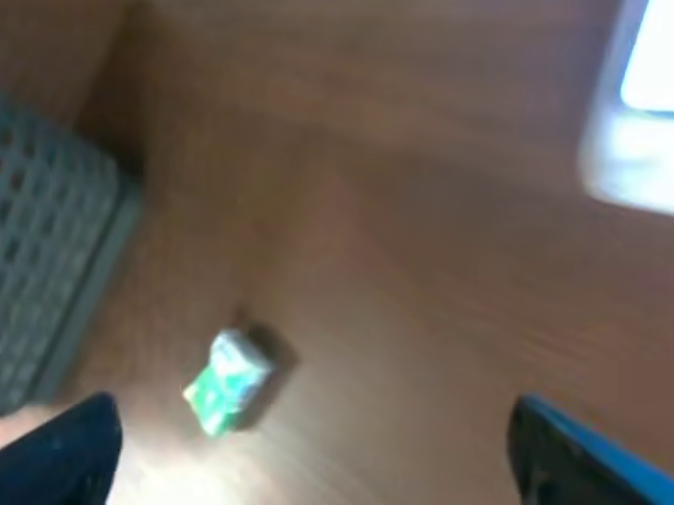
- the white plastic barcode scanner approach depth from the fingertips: 17.9 cm.
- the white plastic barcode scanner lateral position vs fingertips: Right by 19.8 cm.
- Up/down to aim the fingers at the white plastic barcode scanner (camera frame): Up.
